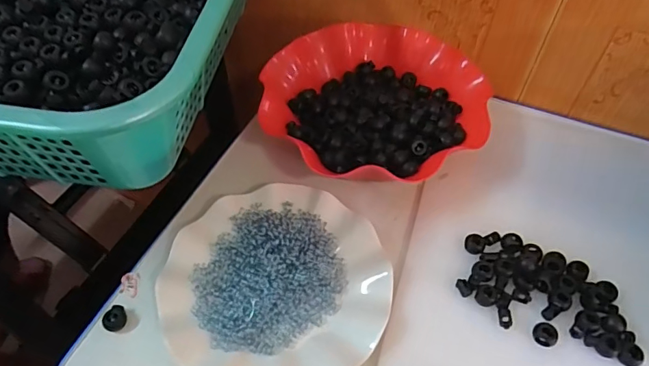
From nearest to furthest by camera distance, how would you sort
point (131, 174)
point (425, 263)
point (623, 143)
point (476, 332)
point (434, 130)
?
point (131, 174) → point (476, 332) → point (425, 263) → point (434, 130) → point (623, 143)

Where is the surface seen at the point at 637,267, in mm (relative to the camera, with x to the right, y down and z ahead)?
(268, 72, 398)

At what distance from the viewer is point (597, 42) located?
46.6 centimetres

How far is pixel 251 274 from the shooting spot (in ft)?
1.266

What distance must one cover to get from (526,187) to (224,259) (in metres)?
0.297

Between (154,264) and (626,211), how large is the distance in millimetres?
443

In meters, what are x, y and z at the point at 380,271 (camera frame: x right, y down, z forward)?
(0.047, 0.074, 0.390)

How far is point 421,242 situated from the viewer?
1.370 ft

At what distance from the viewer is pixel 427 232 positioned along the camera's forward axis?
425mm

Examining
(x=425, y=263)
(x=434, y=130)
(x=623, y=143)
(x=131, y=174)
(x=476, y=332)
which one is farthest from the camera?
(x=623, y=143)

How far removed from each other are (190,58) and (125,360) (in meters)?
0.238

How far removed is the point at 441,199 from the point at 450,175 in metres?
0.033

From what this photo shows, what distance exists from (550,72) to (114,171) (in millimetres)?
452

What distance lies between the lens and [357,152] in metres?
0.434

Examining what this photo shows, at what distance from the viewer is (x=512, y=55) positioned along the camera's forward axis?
515mm

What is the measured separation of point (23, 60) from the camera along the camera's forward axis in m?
0.334

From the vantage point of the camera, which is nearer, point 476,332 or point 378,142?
point 476,332

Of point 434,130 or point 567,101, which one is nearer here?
point 434,130

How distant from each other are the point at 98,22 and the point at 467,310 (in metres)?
0.367

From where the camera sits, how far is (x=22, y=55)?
33.8 centimetres

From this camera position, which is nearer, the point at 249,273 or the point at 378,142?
the point at 249,273

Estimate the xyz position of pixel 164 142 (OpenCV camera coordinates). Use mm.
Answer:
(-109, -27, 317)

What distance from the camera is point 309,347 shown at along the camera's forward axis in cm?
35.6
